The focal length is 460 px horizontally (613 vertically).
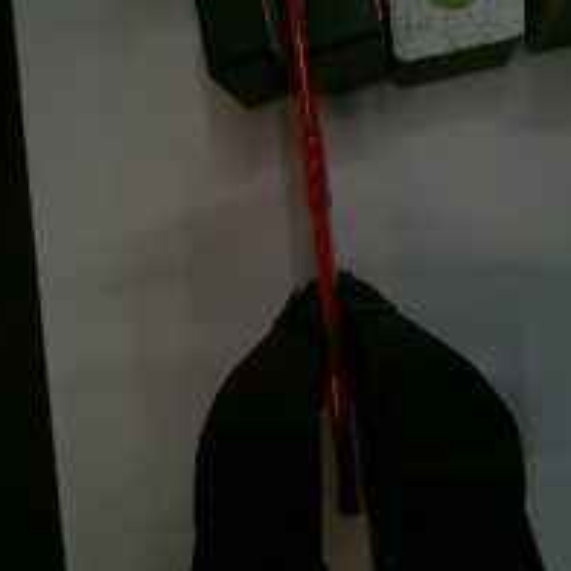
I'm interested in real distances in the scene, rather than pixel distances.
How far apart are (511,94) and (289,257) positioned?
0.279 ft

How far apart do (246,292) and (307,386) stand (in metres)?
0.084

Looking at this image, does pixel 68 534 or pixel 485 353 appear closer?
pixel 485 353

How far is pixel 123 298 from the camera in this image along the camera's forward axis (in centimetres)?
18.3

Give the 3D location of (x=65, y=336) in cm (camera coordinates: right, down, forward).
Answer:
(-8.8, 1.5, 19.0)

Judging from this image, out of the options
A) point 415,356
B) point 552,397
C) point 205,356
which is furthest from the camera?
point 205,356

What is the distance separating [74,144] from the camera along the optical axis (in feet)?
0.608

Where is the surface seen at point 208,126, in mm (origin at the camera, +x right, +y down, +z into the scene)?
(-29, -45, 171)

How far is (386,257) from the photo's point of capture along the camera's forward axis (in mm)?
156

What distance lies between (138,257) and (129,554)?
8.8 centimetres

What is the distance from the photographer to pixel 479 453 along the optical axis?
7.2cm

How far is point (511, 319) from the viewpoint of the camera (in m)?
0.147

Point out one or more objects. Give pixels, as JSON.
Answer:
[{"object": "thin red blade", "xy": [316, 167]}]

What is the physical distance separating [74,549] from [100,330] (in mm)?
67

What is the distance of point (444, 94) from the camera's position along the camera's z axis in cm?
14.9

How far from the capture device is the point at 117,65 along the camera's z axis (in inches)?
7.06

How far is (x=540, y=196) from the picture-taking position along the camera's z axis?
14.3cm

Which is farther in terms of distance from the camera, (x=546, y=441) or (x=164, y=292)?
(x=164, y=292)
